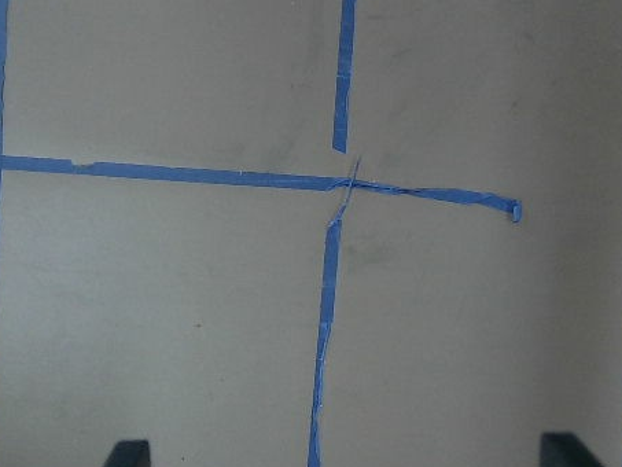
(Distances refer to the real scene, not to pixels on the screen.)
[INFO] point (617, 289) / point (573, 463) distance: 0.384 meters
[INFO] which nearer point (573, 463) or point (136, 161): Point (573, 463)
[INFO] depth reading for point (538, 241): 0.468 meters
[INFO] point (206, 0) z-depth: 0.440 meters
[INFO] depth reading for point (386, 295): 0.467 meters
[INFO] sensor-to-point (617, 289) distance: 0.475 meters
